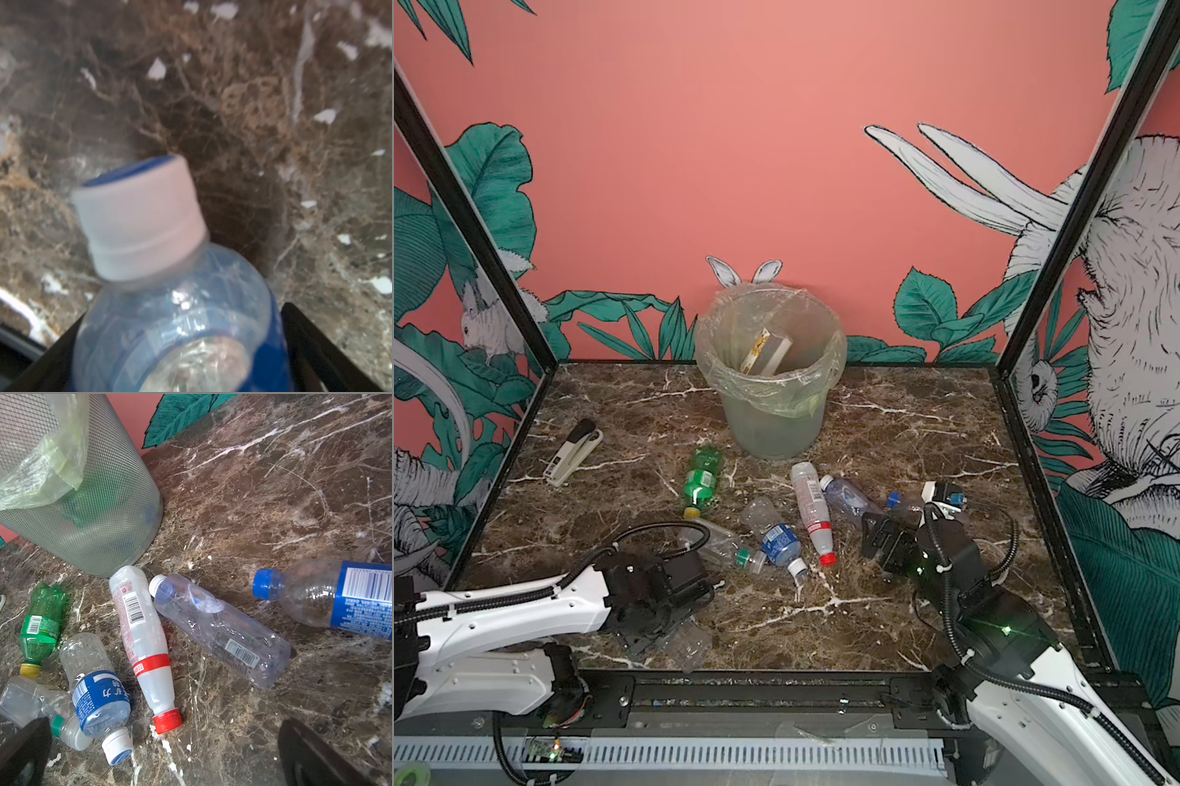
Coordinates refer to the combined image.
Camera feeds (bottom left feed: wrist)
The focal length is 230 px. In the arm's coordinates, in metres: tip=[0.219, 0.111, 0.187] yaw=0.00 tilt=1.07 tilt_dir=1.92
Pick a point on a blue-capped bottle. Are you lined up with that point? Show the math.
Blue-capped bottle: pixel (371, 603)
Where the gripper would land if it went straight down: (255, 732)
Gap right in the picture ~ 0.111 m
Gap up in the picture ~ 0.079 m
Picture right, in the arm's axes = (cos(yaw), sin(yaw)) = (cos(0.00), sin(0.00)) = (1.000, 0.000)
Picture up, in the arm's axes = (-sin(yaw), cos(yaw)) = (0.000, 1.000)
Move = gap right * picture right + gap up * picture up = 0.111 * (1.000, 0.000) + 0.079 * (0.000, 1.000) = (0.111, 0.079) m
New position = tip + move = (0.219, 0.111) + (0.111, 0.079) = (0.330, 0.190) m
Distance to move = sqrt(0.111**2 + 0.079**2) = 0.136 m
Lined up (within 0.02 m)? 0.136 >= 0.02, so no
